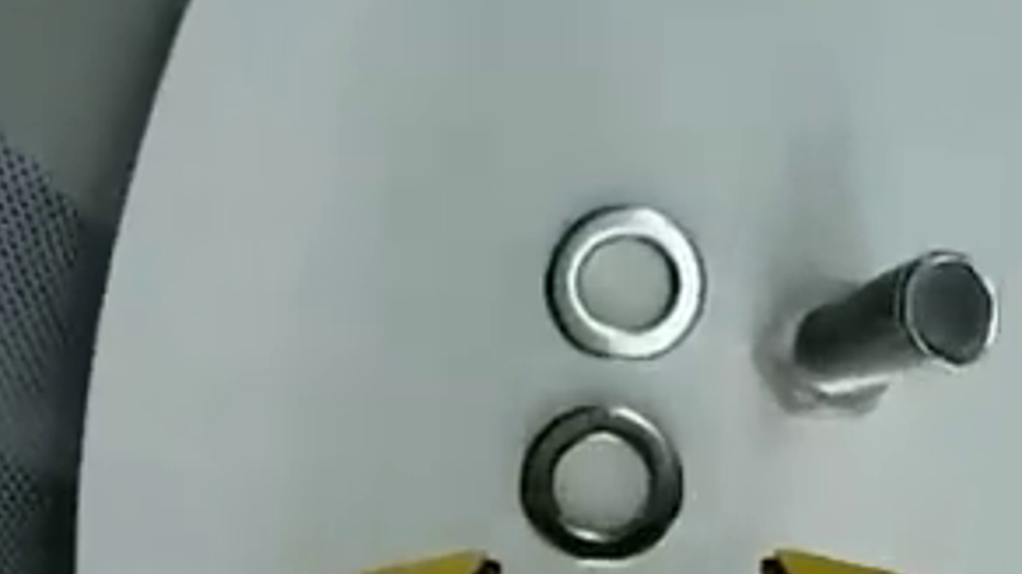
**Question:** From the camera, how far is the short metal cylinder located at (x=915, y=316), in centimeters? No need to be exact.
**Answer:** About 10 cm

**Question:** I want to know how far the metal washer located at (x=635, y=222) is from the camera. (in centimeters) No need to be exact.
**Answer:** About 17 cm

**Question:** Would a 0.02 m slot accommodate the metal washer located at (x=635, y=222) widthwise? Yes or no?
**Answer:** No

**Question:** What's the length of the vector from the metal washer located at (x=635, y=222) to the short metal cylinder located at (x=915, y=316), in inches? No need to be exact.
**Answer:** About 3 in

